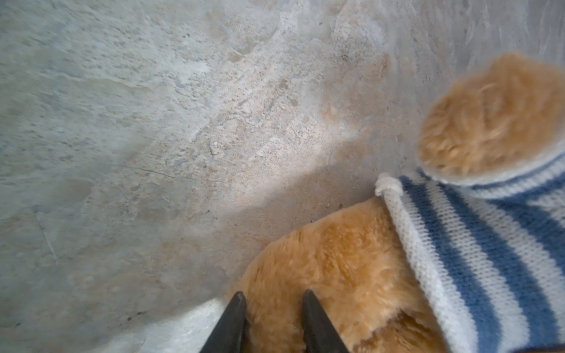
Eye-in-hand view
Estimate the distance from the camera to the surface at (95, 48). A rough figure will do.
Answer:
Depth: 10 cm.
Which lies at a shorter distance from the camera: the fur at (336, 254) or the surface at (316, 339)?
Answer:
That's the surface at (316, 339).
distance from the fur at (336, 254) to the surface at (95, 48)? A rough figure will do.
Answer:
15 cm or so.
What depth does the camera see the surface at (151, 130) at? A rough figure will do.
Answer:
Roughly 10 cm.
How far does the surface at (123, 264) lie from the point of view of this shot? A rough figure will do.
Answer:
It's 10 cm away.
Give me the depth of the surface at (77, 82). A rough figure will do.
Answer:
It's about 9 cm away.
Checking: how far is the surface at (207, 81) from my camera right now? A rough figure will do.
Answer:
That's 12 cm.
